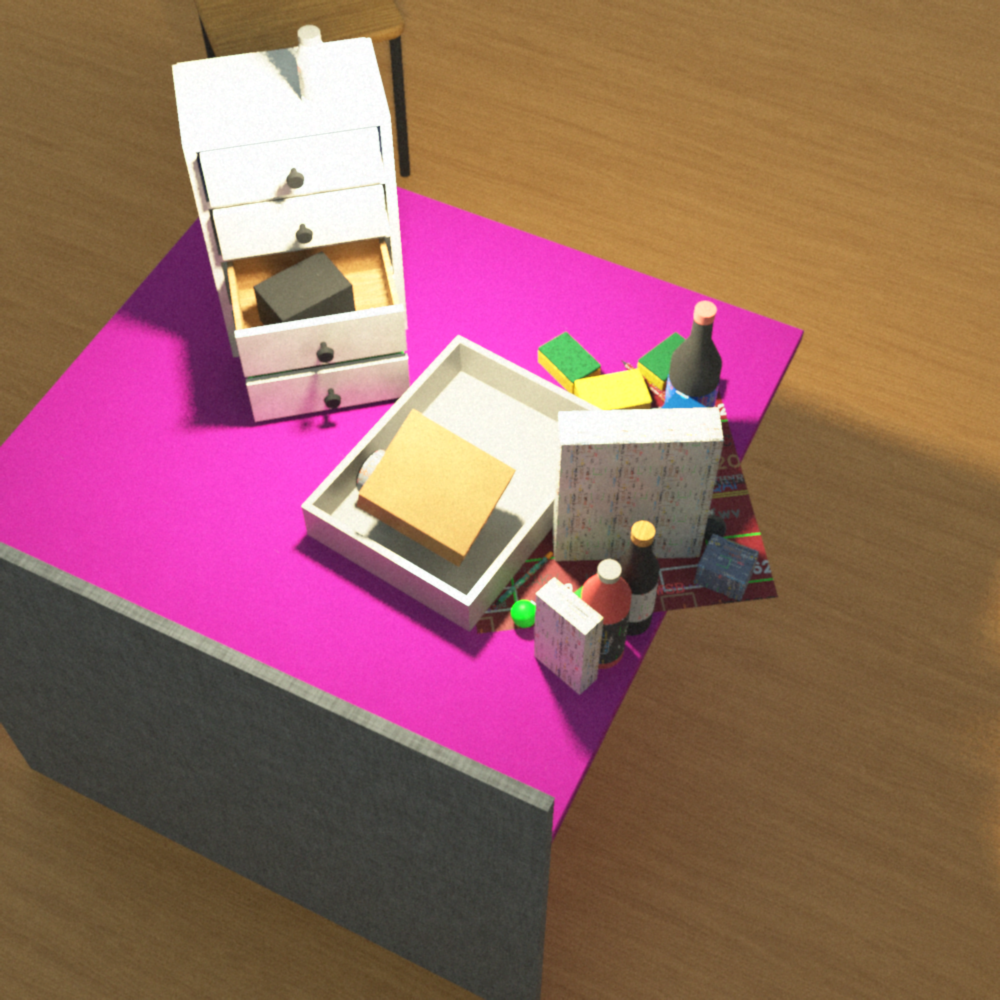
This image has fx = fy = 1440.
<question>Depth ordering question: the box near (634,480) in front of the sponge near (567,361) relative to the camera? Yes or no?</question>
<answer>yes</answer>
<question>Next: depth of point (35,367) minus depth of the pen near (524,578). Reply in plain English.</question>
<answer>Roughly 1.22m farther from the camera.</answer>
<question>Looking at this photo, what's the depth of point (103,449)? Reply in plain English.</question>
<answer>Its depth is about 2.27m.</answer>
